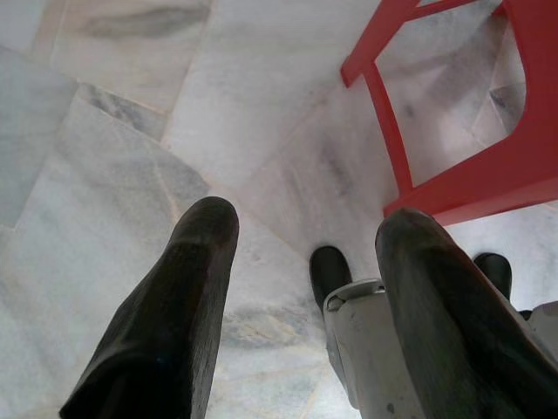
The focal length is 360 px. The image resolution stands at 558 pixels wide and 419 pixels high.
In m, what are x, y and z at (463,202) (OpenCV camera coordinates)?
(0.197, -0.008, 0.381)

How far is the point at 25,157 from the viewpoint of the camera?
690mm

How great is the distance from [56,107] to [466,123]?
0.782 meters

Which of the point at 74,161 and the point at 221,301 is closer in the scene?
the point at 221,301

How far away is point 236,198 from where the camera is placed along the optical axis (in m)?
0.653

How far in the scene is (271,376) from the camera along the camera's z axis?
63.6 centimetres

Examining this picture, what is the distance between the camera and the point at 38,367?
26.48 inches

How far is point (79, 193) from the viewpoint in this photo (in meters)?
0.678

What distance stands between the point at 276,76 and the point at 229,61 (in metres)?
0.095

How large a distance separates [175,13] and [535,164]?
666 millimetres

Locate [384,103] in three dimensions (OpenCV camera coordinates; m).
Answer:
(0.153, -0.158, 0.523)

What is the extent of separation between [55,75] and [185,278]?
807 millimetres

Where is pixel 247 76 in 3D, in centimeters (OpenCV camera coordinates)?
(-6.5, -25.1, 66.2)

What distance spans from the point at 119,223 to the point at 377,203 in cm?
48.6

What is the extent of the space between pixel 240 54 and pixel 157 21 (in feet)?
0.582

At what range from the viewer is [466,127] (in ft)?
2.098

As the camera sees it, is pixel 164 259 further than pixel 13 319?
No

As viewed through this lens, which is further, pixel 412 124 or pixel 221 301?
pixel 412 124

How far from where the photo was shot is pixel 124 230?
0.668m

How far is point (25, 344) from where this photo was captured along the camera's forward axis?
0.676 metres

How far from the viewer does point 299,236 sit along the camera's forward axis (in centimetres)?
64.4
